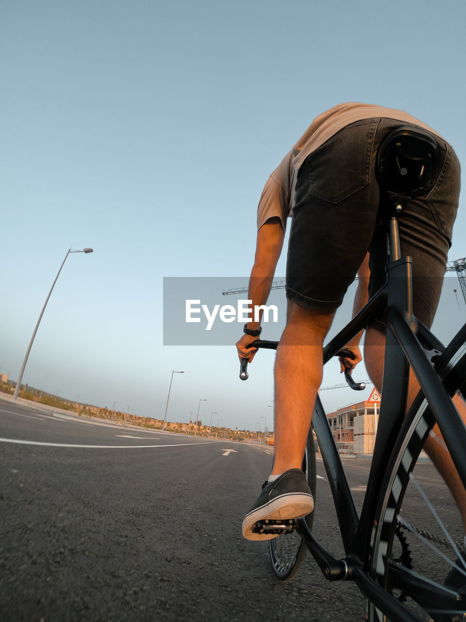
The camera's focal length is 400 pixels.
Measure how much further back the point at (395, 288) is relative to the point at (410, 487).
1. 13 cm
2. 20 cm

2. 20 cm

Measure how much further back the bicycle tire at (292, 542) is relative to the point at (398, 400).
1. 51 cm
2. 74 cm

1. 51 cm

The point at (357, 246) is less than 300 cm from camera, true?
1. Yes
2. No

1. Yes

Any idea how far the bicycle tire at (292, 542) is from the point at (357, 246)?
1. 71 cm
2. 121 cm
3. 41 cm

2. 121 cm

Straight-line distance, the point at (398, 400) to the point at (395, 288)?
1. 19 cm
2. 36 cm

2. 36 cm

